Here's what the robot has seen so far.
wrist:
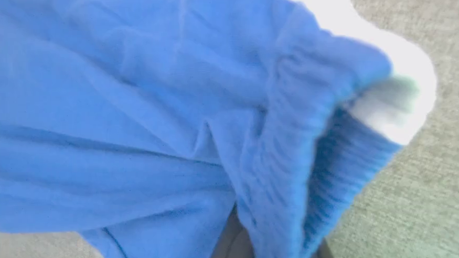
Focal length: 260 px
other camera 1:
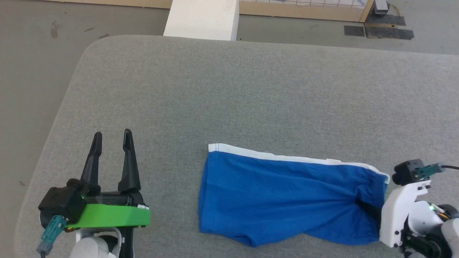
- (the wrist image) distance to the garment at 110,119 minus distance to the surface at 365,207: 2 in
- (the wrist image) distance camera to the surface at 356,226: 3 in
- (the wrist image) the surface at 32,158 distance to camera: 6 in
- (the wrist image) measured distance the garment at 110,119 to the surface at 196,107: 2 in
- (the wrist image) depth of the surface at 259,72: 4 in
